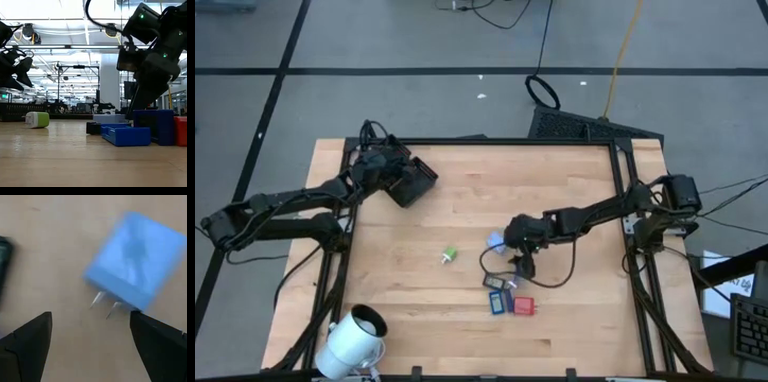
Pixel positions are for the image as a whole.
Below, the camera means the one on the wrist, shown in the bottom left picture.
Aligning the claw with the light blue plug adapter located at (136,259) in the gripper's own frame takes 2.9 cm to the right and 3.6 cm up.
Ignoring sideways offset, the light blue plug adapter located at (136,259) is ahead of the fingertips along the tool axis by 1.2 cm.
